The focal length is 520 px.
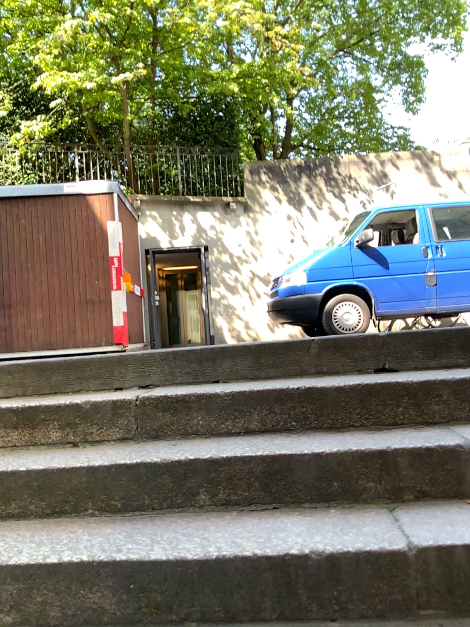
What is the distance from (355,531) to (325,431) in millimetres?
524

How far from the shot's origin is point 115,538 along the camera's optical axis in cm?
143

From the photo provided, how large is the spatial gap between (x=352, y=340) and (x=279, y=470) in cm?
81

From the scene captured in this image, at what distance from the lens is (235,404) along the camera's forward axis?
1.92m

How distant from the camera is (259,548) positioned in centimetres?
130

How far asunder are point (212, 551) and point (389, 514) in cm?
50

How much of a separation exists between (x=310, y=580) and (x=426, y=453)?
538 mm

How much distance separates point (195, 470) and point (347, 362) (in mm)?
861

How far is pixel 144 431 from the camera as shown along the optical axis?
1.93 m

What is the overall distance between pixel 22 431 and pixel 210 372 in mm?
776

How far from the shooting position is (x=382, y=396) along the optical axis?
1872mm

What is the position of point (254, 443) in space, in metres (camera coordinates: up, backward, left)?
(-0.44, -1.72, -0.06)

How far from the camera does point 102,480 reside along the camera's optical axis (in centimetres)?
165

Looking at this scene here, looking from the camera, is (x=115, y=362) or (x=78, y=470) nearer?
(x=78, y=470)

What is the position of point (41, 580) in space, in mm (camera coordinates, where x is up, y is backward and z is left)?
(-686, -1328, 496)

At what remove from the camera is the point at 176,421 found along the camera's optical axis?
1929 mm

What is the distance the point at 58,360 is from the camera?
237cm

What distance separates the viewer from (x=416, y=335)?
222cm

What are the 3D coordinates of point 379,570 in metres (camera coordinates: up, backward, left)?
(-0.62, -1.25, -0.34)
